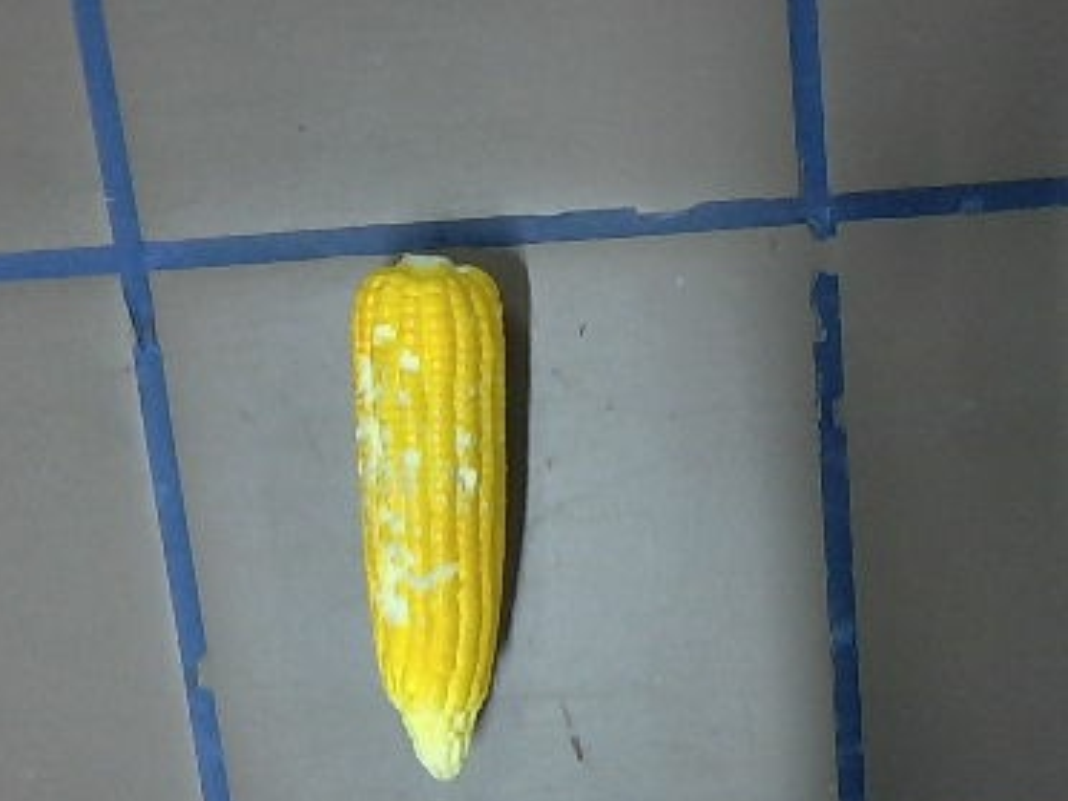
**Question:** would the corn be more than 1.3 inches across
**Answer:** Yes.

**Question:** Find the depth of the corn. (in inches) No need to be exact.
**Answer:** 17 inches.

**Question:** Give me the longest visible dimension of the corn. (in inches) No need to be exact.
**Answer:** 7 inches.

